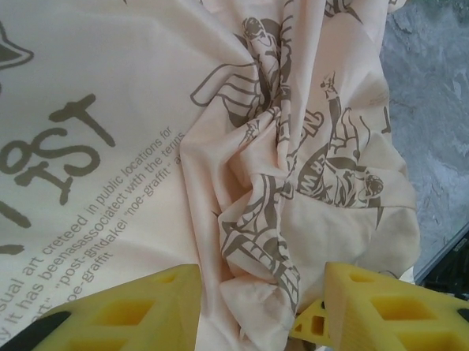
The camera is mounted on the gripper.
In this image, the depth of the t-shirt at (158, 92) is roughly 150 millimeters.
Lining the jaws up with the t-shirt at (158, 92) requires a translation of 50 millimeters left and 38 millimeters up.
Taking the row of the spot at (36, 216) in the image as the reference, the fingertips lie below it.
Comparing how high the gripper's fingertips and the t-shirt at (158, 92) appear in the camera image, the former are lower.
